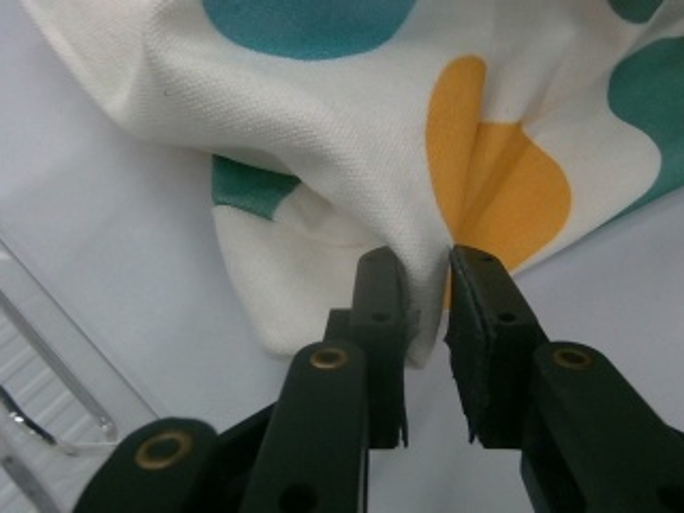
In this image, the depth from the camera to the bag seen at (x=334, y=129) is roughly 4 inches.
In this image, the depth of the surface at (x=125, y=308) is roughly 7 inches.
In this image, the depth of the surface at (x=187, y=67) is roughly 4 inches.
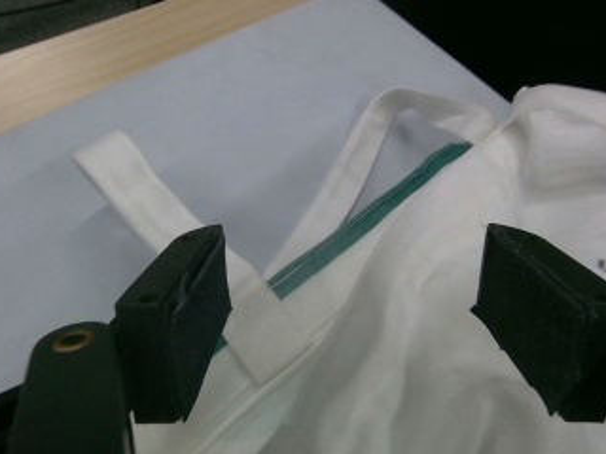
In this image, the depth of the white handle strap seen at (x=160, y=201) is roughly 7 inches.
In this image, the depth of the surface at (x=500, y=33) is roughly 16 inches.
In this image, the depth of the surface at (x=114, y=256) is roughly 9 inches.
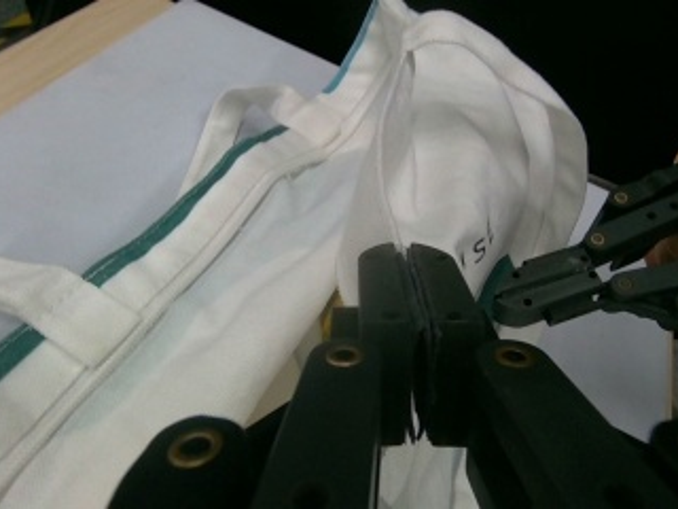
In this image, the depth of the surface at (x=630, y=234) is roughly 7 inches.
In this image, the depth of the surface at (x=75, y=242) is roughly 11 inches.
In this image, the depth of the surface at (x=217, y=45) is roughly 16 inches.
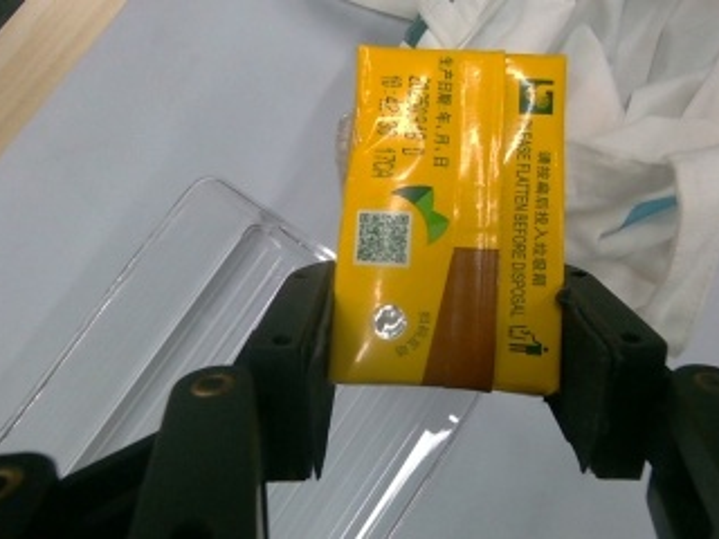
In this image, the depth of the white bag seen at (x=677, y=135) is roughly 9 inches.
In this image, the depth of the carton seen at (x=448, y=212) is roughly 4 inches.
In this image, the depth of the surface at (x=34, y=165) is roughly 12 inches.
